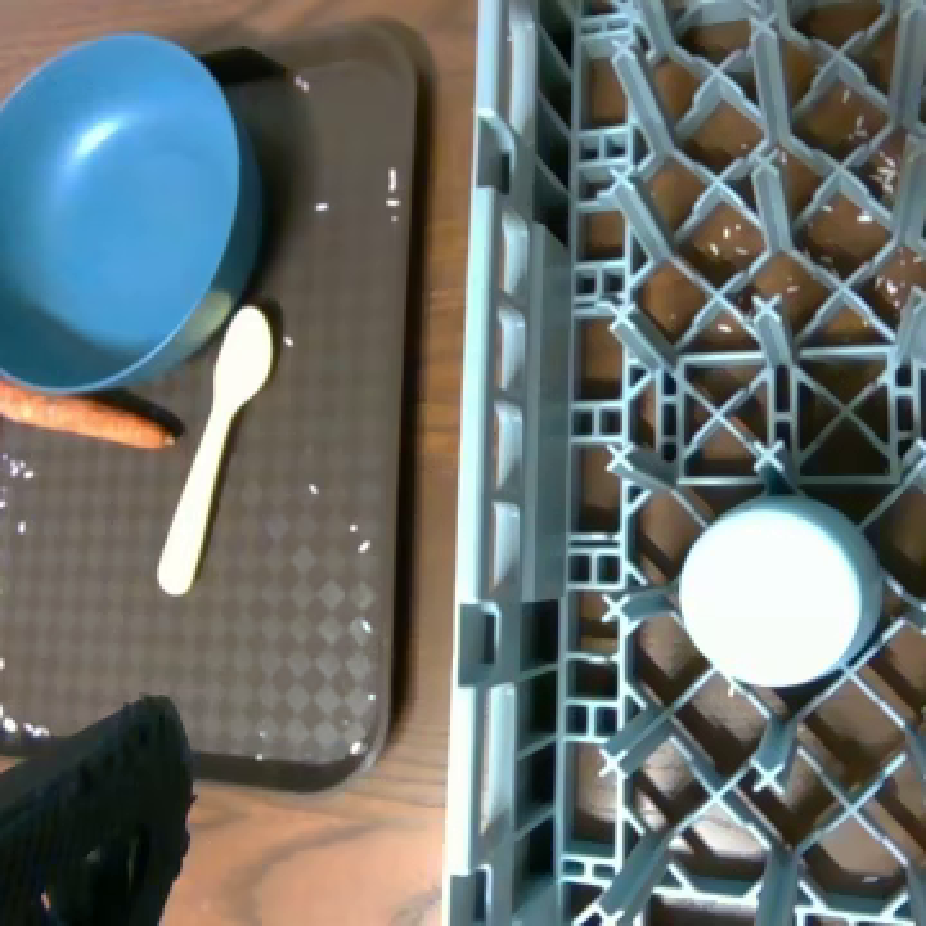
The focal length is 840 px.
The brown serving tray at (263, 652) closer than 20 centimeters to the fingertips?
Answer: no
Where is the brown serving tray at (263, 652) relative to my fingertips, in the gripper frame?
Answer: left: 17.0 centimeters / down: 20.3 centimeters / forward: 28.3 centimeters
